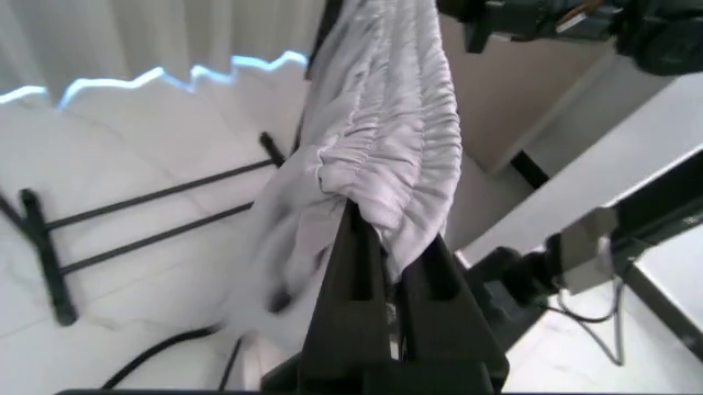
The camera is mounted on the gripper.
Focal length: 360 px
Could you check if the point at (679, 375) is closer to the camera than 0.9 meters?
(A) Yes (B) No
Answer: (B)
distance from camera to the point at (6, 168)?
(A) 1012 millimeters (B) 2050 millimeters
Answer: (A)
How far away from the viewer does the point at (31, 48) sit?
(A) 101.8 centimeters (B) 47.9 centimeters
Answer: (A)
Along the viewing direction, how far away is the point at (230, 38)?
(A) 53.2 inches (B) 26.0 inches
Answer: (A)
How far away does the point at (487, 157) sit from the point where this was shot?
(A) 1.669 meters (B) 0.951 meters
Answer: (A)
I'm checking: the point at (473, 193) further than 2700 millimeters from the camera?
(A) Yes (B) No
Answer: (B)
